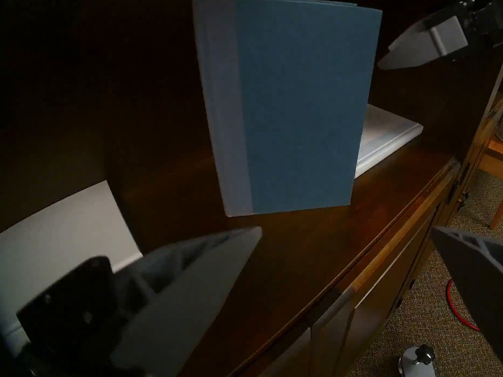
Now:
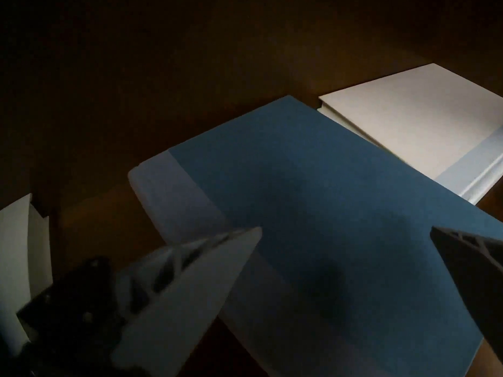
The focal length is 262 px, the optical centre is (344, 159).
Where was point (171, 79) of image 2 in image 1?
[197, 114]
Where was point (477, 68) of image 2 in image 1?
[379, 97]
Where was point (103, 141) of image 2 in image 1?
[158, 148]
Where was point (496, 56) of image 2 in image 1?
[389, 88]
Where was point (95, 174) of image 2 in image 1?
[150, 167]
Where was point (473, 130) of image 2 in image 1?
[370, 134]
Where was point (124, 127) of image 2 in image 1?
[171, 140]
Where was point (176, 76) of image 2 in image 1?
[200, 113]
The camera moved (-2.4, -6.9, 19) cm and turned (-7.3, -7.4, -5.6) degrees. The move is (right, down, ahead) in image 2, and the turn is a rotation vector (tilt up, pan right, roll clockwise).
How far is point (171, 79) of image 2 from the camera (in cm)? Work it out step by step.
Match in image 1: (197, 114)
Lens distortion: too large to triangulate
Depth by eye: about 18.5 cm
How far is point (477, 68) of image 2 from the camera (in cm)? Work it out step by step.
Match in image 1: (379, 97)
Lens distortion: too large to triangulate
Depth by eye: about 37.6 cm
